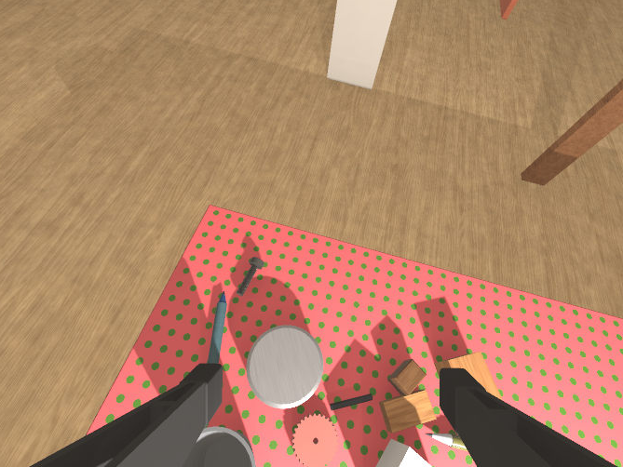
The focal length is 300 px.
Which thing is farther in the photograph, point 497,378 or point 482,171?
point 482,171

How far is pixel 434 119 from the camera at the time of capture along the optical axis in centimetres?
159.7

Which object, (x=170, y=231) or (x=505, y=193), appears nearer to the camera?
(x=170, y=231)

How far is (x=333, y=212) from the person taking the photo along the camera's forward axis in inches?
49.51

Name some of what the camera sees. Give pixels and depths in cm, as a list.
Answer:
- gear (318, 448): 30.7 cm
- bolt (250, 274): 39.1 cm
- can (284, 366): 32.2 cm
- block (407, 377): 33.1 cm
- marker (217, 330): 35.6 cm
- cup (219, 460): 30.4 cm

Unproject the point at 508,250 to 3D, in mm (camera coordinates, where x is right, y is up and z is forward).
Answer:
(840, -74, 1236)

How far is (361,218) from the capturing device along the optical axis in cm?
125.5

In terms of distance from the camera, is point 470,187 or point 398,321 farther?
point 470,187

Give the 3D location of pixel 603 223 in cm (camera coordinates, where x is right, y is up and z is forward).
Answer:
(136.5, 4.5, 134.7)

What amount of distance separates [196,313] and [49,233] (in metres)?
1.109

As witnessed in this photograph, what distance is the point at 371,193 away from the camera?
1323mm

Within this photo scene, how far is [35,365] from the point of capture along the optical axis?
91.0 cm

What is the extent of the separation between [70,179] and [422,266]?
56.28 inches

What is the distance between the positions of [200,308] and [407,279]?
0.283 m

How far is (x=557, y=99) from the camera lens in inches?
70.17

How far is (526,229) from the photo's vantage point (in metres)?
1.297

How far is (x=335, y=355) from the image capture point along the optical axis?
0.364 metres

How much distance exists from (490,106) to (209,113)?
156.6cm
